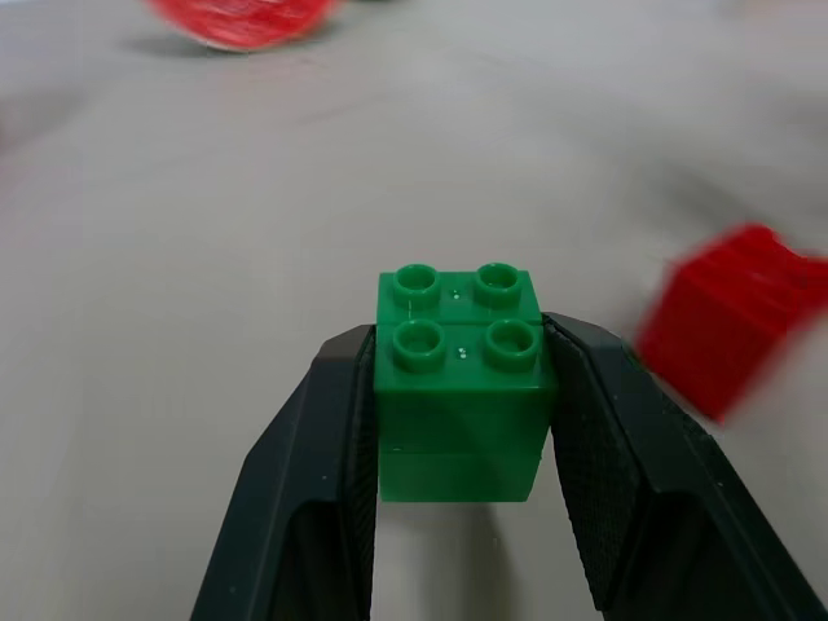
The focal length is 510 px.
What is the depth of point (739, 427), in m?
0.14
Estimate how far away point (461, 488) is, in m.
0.10
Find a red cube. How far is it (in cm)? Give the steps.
Pixel: (734, 298)
Endpoints: (664, 378), (786, 249)
Size in the image = √((786 - 664)² + (378 - 249)²) = 178 px
Physical size ≈ 4.3 cm
Depth = focal length · physical size / size in the image = 510 · 4.3 / 178 = 12.3 cm
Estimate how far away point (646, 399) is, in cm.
6.6
